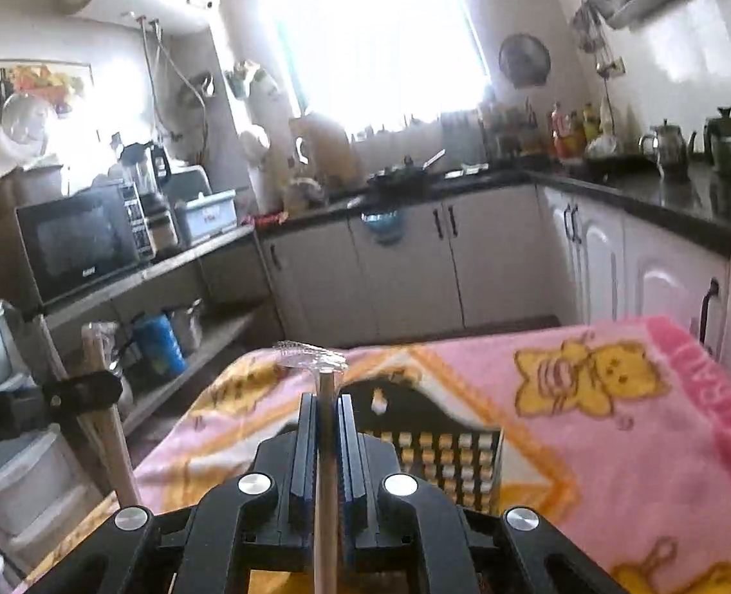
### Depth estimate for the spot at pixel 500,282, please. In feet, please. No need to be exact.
~5 feet.

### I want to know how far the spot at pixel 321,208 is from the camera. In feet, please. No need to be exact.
~6 feet.

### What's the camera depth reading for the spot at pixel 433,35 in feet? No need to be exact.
~6 feet.

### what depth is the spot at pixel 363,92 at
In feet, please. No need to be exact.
~7 feet.

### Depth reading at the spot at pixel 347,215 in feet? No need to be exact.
~6 feet.

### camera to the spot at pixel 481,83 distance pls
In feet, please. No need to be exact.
~6 feet.

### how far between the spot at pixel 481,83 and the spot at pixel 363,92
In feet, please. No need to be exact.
~2 feet.

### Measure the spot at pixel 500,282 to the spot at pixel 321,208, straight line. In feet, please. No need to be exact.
~3 feet.

